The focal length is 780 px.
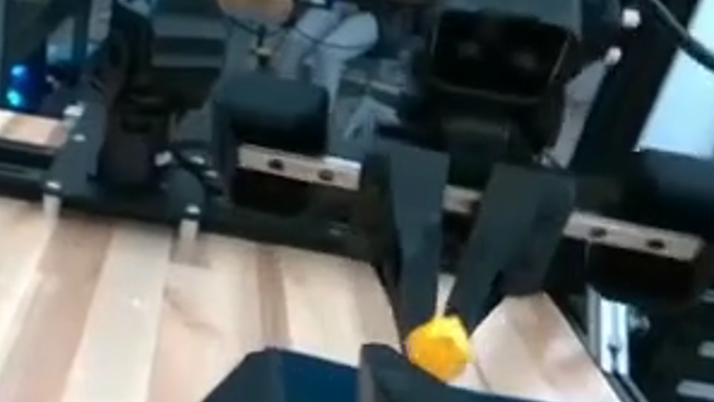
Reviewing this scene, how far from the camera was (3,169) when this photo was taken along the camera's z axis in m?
0.60

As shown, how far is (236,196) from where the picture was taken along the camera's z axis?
0.31 meters

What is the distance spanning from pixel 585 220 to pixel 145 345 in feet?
0.93

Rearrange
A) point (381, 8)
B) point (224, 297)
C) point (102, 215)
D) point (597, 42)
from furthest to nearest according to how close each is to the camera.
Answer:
1. point (102, 215)
2. point (224, 297)
3. point (381, 8)
4. point (597, 42)

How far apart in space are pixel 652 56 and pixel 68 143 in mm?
474

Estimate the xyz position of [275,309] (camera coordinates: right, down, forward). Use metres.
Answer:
(-0.059, 0.077, 0.550)

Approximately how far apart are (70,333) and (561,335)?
38.2 cm

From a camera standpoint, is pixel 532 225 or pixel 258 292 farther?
pixel 258 292

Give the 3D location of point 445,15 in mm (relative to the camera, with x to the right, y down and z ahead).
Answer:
(28, -60, 265)

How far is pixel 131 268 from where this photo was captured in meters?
0.54

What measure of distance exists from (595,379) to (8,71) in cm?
184.9

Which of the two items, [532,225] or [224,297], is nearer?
[532,225]

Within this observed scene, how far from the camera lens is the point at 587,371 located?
23.47 inches

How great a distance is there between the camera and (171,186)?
2.046ft

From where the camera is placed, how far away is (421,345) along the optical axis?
21.5cm

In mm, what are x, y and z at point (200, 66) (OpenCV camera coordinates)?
(-113, -97, 556)

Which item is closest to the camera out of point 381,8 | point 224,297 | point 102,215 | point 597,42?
point 597,42

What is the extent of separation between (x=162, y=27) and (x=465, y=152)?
0.32 meters

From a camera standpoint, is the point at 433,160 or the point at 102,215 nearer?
the point at 433,160

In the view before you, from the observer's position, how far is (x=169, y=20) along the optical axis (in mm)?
540

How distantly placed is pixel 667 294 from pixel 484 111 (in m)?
0.10

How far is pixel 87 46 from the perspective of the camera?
299.6 centimetres

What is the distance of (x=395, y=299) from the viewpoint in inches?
10.53
